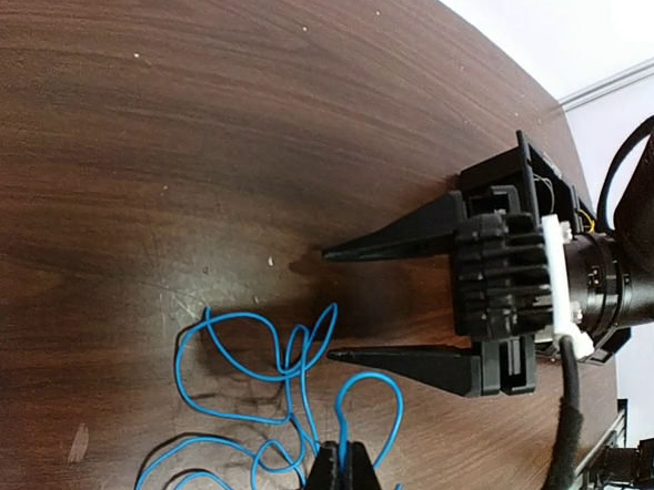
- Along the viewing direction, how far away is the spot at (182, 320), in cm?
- Around 17.4 cm
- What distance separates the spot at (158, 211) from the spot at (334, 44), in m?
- Around 0.212 m
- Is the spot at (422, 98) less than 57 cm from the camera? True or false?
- True
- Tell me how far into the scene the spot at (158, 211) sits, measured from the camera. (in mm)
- Around 180 mm
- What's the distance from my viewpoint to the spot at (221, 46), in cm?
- Around 22.6 cm
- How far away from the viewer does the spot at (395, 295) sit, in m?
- Around 0.259 m
